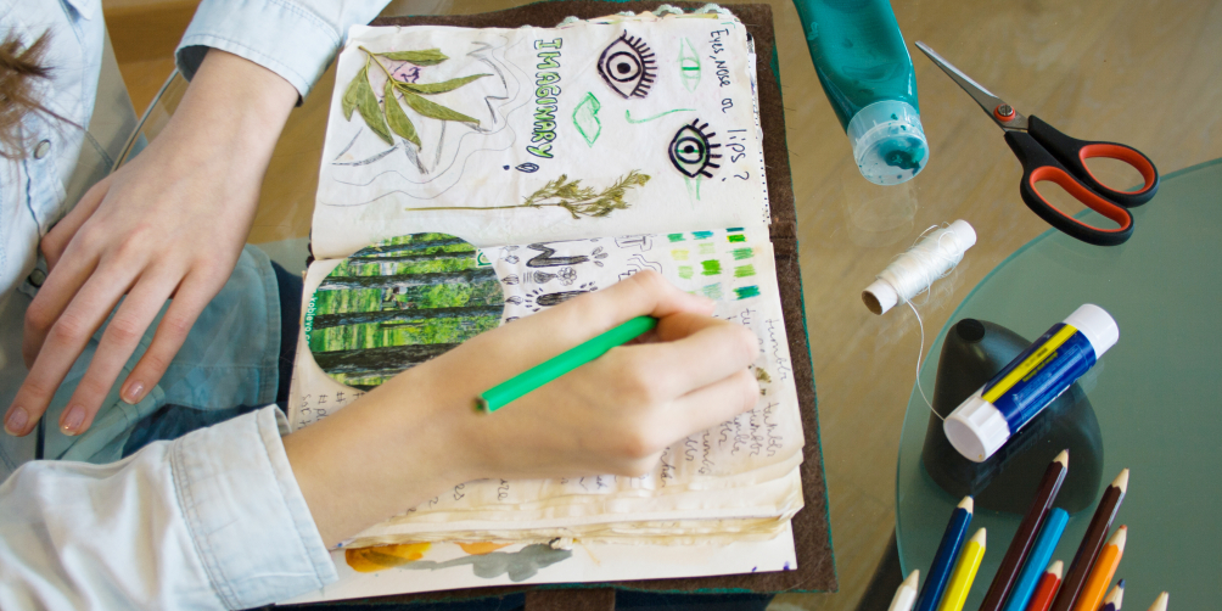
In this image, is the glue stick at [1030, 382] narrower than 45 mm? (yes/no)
Yes
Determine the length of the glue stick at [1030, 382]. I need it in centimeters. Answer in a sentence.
Lengthwise, the glue stick at [1030, 382] comes in at around 8.6 cm.
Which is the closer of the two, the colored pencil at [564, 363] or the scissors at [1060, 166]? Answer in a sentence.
Checking the colored pencil at [564, 363] against the scissors at [1060, 166], the one with less depth is the colored pencil.
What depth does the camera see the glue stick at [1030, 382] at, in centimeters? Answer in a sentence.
From the viewpoint of this photo, the glue stick at [1030, 382] is 33.1 cm away.
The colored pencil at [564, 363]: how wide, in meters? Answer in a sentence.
The colored pencil at [564, 363] is roughly 0.006 m across.
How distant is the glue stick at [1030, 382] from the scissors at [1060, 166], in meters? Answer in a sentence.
The direct distance between the scissors at [1060, 166] and the glue stick at [1030, 382] works out to 0.118 m.
